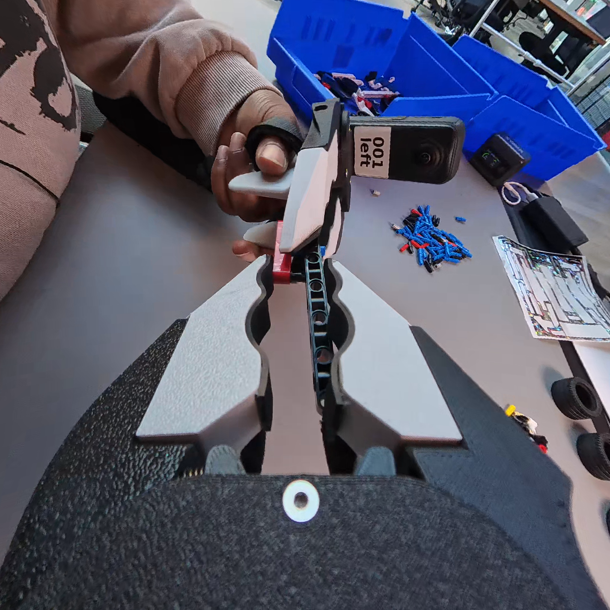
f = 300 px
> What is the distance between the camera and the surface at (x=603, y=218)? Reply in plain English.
The z-distance from the camera to the surface at (x=603, y=218) is 2.645 m.
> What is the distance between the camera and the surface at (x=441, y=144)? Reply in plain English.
The z-distance from the camera to the surface at (x=441, y=144) is 0.210 m.
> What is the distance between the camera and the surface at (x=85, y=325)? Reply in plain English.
The z-distance from the camera to the surface at (x=85, y=325) is 0.208 m.
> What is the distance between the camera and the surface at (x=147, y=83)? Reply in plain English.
The z-distance from the camera to the surface at (x=147, y=83) is 0.254 m.
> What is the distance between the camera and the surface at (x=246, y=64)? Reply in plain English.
The z-distance from the camera to the surface at (x=246, y=64) is 0.242 m.
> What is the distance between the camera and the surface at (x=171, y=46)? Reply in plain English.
The z-distance from the camera to the surface at (x=171, y=46) is 0.234 m.
